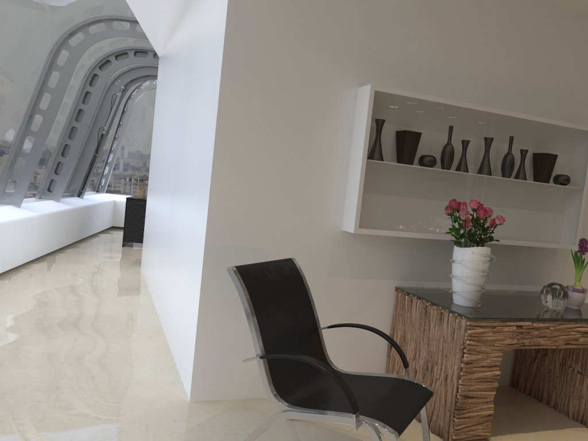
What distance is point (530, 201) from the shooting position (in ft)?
12.0

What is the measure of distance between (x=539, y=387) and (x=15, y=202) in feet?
20.4

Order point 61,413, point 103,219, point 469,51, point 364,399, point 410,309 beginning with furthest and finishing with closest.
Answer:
point 103,219 > point 469,51 > point 410,309 > point 61,413 > point 364,399

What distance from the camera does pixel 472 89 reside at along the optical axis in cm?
358

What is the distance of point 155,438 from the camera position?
8.63 ft

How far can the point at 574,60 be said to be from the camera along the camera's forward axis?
388 cm

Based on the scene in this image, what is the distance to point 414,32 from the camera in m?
3.38

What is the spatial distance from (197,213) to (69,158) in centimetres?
557

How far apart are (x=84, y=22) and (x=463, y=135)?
17.0ft

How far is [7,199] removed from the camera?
21.3 feet

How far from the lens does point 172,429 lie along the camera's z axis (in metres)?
2.74

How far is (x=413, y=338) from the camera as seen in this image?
129 inches

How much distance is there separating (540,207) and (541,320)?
995 mm

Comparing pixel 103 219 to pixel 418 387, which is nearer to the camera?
pixel 418 387

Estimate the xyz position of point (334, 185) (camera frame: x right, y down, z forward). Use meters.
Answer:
(0.26, -0.23, 3.28)

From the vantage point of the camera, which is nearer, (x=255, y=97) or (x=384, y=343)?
(x=255, y=97)

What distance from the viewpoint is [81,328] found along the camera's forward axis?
4.24 meters

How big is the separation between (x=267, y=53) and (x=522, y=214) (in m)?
2.12

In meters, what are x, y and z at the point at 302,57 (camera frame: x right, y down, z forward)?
(0.05, -1.00, 3.12)

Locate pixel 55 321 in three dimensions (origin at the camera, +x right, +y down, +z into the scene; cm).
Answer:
(-204, 86, 436)

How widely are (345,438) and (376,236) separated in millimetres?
1285

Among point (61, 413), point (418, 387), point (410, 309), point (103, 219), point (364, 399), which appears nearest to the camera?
point (364, 399)

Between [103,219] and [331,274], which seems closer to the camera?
[331,274]
